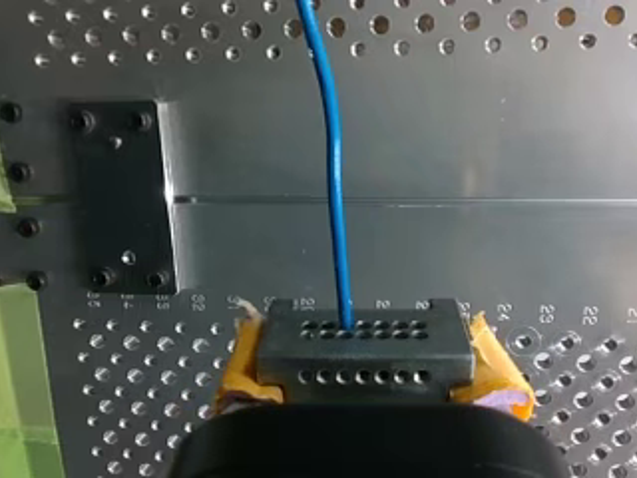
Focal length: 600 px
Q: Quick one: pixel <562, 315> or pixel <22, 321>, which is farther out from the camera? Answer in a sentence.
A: I'd go with pixel <22, 321>.
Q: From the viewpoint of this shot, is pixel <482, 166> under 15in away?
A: yes
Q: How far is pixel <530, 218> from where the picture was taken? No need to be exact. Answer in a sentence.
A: I'd estimate 11in.
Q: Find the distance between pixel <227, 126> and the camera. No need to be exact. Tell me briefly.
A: About 12in from the camera.
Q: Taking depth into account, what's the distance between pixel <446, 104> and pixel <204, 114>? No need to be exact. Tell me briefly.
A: approx 5in
